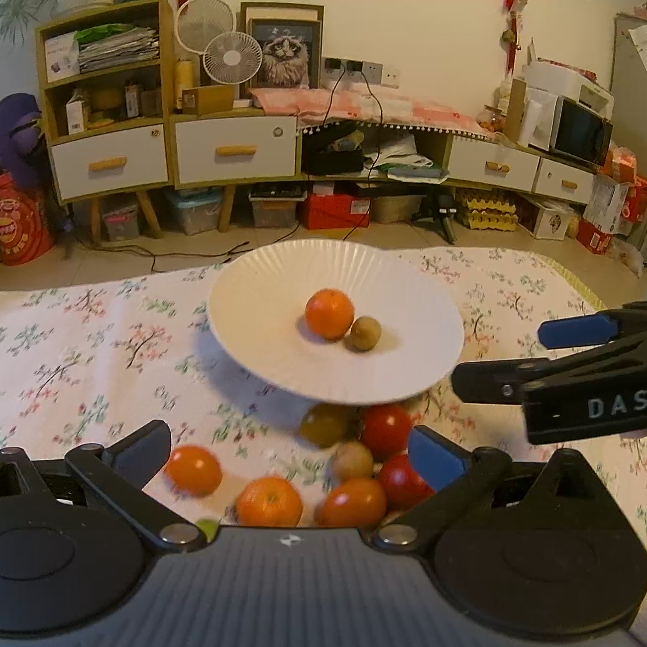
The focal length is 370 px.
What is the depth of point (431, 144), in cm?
110.5
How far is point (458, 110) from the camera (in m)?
1.13
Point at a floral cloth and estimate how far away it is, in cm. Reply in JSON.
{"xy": [55, 369], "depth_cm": 27.9}
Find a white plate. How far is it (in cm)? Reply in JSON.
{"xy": [260, 295], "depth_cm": 32.5}
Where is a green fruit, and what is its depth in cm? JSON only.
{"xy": [365, 331], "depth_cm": 29.2}
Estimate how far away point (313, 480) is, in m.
0.23
